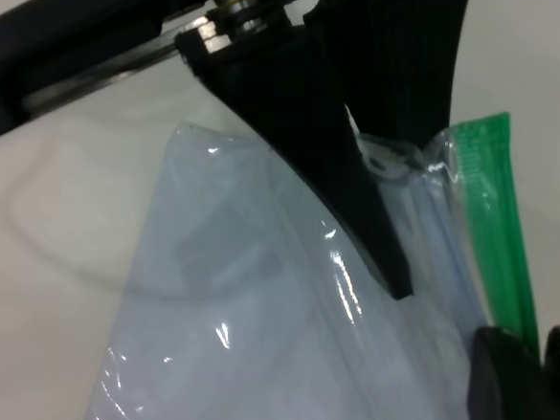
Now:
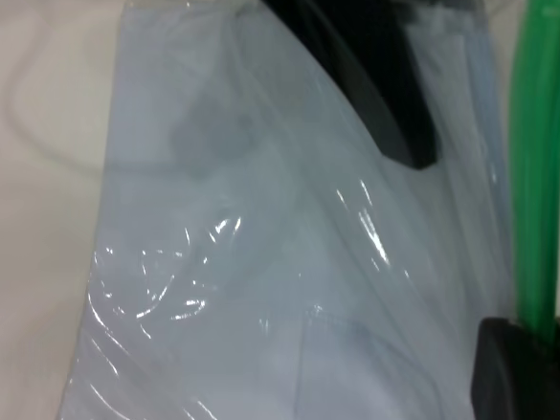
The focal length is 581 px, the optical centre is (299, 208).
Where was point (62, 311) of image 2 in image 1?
[55, 417]
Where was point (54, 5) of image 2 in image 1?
[66, 121]
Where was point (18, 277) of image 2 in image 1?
[14, 382]
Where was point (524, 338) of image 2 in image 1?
on the gripper
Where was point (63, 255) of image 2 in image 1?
[60, 360]
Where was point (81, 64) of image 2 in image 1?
[89, 175]
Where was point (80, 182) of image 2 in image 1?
[81, 287]
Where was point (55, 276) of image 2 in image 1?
[50, 381]
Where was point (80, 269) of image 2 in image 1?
[76, 374]
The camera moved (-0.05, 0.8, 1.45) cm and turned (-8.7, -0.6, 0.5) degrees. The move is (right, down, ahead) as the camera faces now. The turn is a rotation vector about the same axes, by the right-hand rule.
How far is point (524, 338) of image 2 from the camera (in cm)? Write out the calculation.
In image 1: it moves with the camera, so can't triangulate
Depth ≈ 11.6 cm
